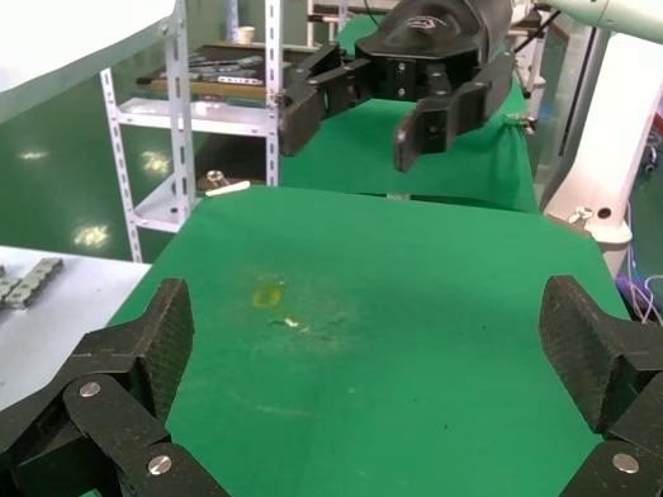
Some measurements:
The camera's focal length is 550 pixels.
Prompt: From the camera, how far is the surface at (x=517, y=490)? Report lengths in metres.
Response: 0.466 metres

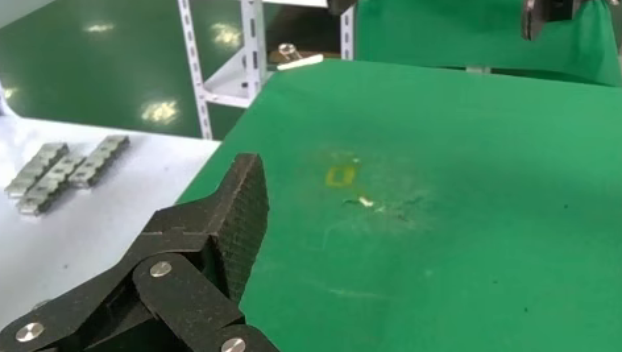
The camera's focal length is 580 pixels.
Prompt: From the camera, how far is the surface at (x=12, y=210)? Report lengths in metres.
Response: 0.814 metres

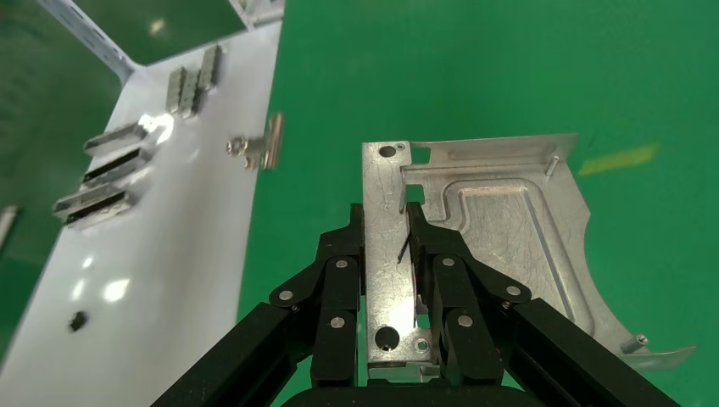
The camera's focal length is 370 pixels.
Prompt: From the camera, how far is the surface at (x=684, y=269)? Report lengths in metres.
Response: 0.242 metres

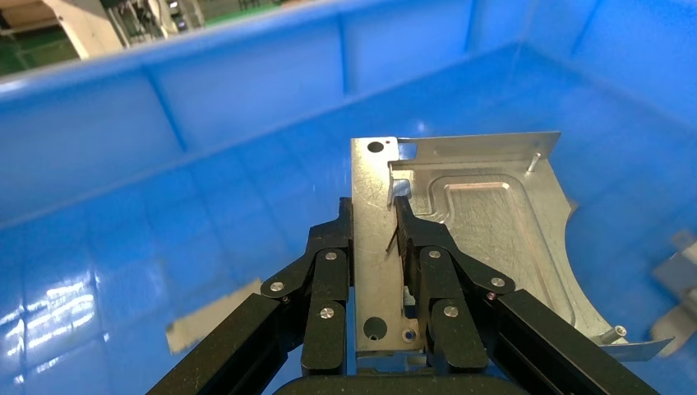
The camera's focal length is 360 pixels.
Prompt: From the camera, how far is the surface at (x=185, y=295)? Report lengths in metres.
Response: 0.253 metres

